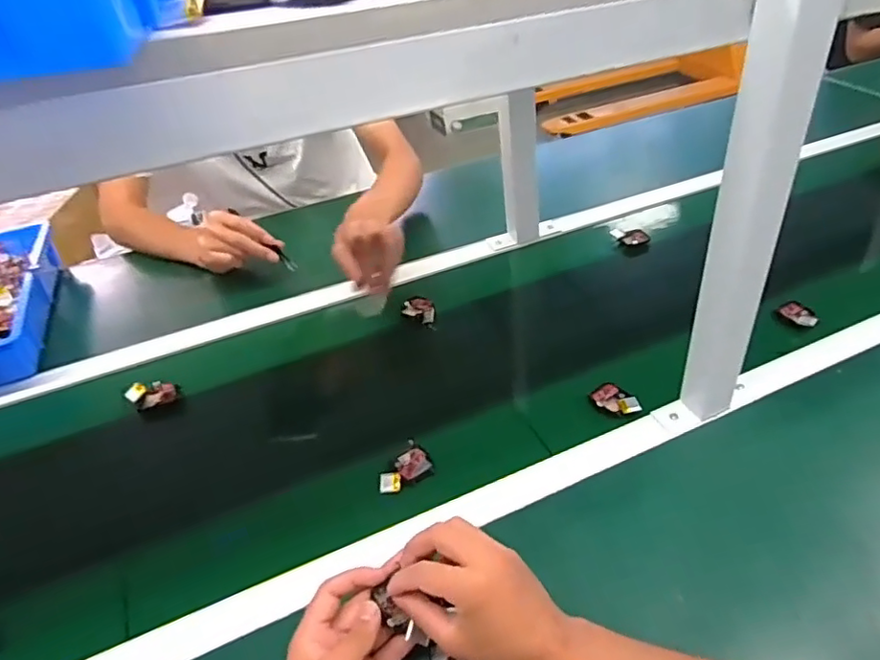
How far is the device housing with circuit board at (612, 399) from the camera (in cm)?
66.8
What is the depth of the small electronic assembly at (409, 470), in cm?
60.7
